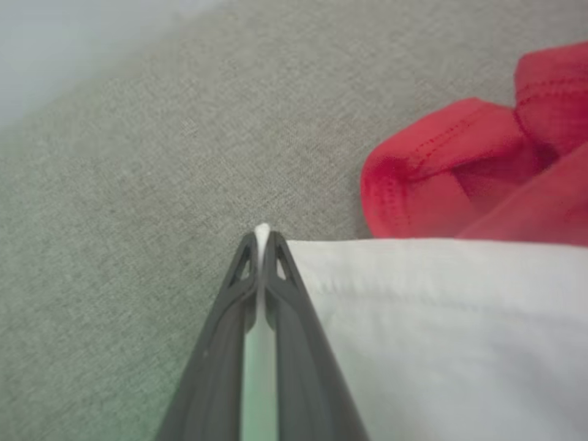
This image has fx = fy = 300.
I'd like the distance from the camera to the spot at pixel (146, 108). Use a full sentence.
The estimated depth of the spot at pixel (146, 108) from the camera is 14.1 cm.
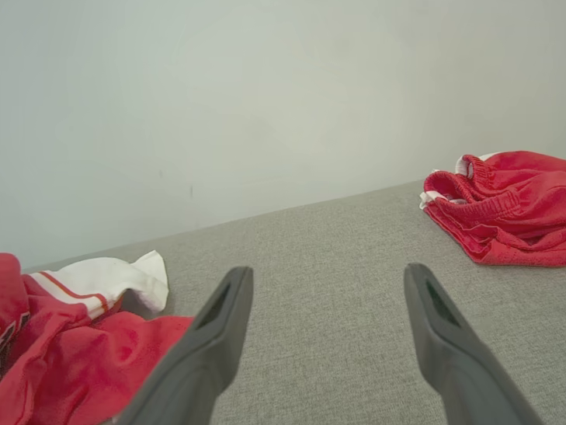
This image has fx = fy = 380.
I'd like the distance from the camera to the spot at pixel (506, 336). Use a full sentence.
The estimated depth of the spot at pixel (506, 336) from the camera is 19.9 cm.
